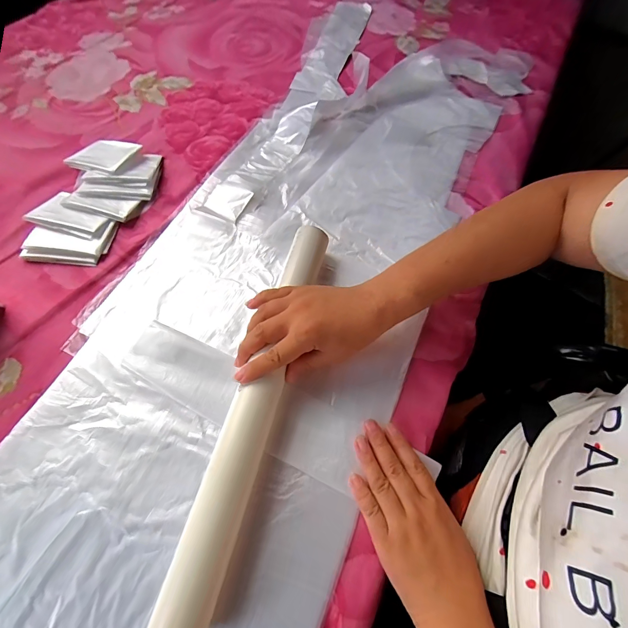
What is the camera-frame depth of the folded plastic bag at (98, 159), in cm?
42.4
